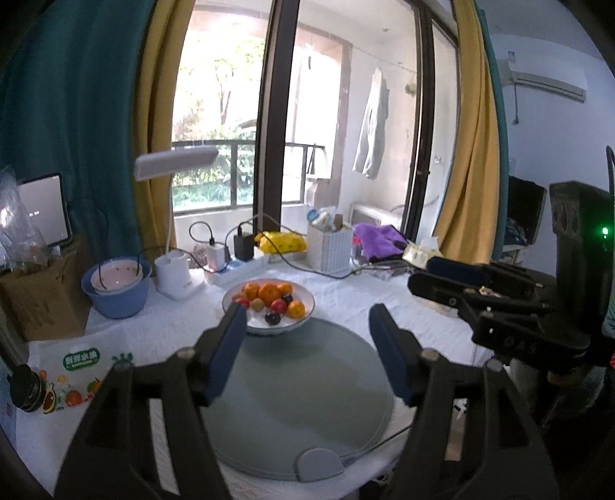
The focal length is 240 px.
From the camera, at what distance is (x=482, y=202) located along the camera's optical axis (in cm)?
92.8

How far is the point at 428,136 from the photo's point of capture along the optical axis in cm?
100.2

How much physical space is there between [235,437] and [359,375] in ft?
0.66

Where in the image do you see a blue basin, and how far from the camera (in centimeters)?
(115, 296), 30.9 centimeters

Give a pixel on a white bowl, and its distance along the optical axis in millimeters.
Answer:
(308, 314), 421 millimeters

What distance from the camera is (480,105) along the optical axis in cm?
76.8

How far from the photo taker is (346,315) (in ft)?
1.50

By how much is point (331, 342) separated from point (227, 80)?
83.8 cm

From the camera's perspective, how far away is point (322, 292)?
0.53m

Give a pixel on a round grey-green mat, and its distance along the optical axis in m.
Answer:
(308, 385), 0.297 m

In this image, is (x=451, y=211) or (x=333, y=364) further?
(x=451, y=211)

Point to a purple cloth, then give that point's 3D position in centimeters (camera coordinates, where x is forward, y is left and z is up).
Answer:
(379, 239), at (72.6, -23.5, 3.1)

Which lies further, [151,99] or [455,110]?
[455,110]

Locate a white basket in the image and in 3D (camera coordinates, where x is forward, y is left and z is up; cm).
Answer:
[331, 250], at (58.7, -6.4, -0.5)

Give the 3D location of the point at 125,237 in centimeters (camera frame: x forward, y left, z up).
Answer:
(43.4, 42.3, 2.7)

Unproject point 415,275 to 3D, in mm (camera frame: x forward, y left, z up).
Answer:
(156, -80, -19)

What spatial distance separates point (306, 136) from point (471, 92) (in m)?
1.70

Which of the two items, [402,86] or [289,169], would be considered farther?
[289,169]

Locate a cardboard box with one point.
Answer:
(42, 304)

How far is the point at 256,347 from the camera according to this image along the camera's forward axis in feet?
1.19

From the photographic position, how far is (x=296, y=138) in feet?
7.30

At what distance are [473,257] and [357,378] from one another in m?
1.07

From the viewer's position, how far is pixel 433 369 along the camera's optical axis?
6.7 centimetres
